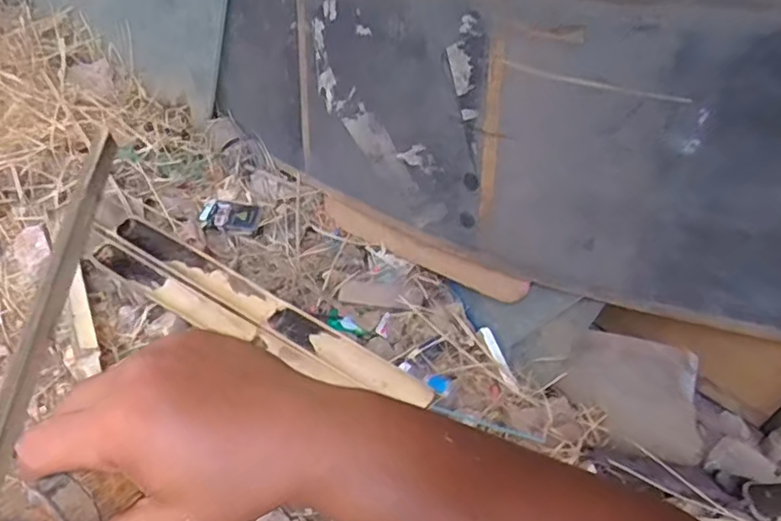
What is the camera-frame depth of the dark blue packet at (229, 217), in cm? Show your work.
Edge pixels: (199, 213), (260, 221)
True size parallel to the image plane ≈ 11.3 cm
Size in pixels = √((260 - 199)² + (221 - 213)²) = 62 px
Focal length ≈ 610 px
Distance = focal length × true size / size in pixels = 610 × 11.3 / 62 = 111.2 cm
